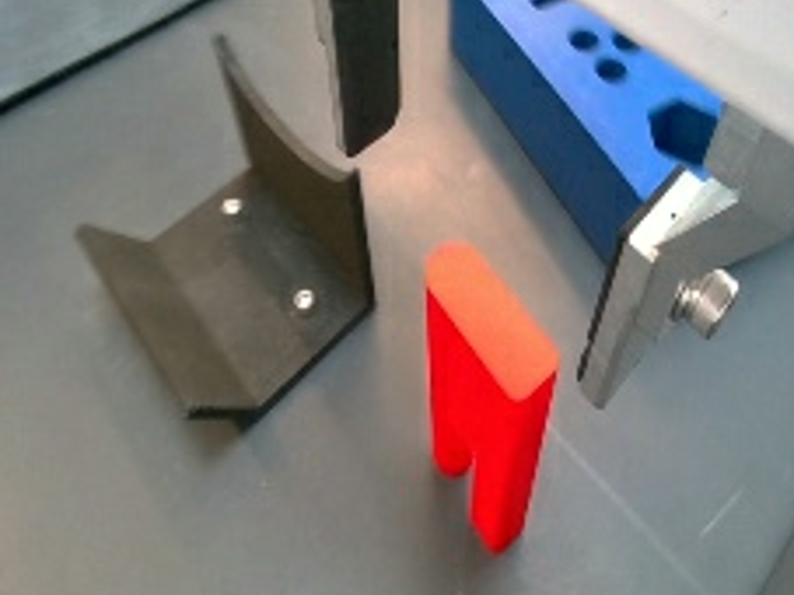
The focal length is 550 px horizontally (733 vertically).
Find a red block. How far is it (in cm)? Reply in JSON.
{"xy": [491, 369], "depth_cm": 16.9}
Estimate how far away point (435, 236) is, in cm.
33.2
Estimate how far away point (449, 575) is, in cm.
24.2
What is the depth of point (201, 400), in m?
0.246
